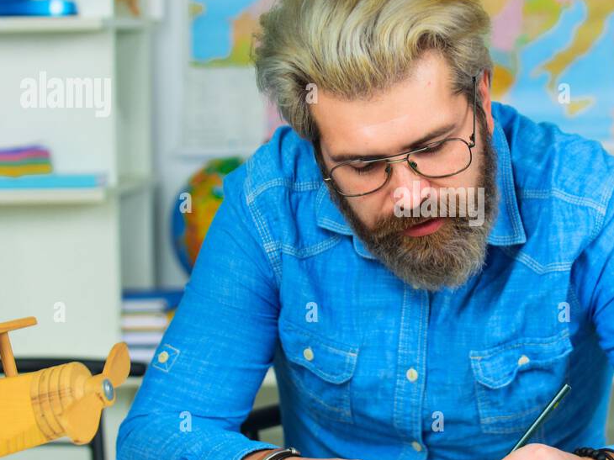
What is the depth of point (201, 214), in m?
2.531
